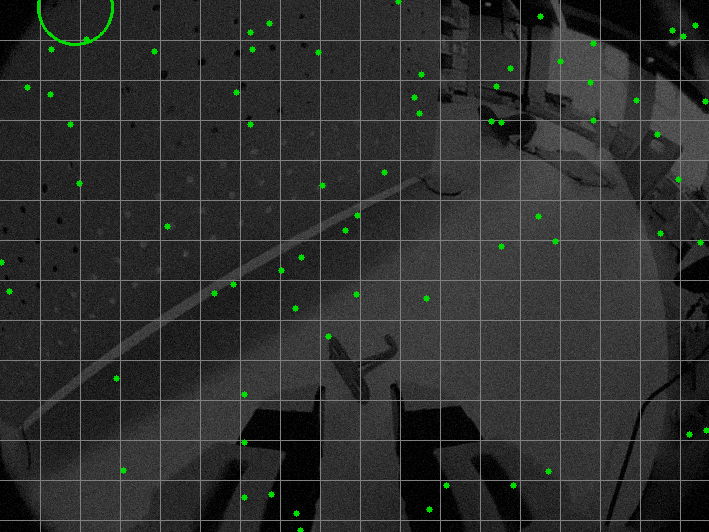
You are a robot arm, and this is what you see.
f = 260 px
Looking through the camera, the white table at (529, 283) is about 20 centimeters away.
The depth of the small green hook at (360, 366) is 15 centimeters.
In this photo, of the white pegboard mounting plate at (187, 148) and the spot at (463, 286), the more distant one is the spot at (463, 286).
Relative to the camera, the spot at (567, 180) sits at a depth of 38 centimeters.
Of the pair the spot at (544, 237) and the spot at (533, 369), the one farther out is the spot at (544, 237).
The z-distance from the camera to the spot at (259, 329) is 18 centimeters.
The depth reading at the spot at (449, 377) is 15 centimeters.
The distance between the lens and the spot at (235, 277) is 21 centimeters.
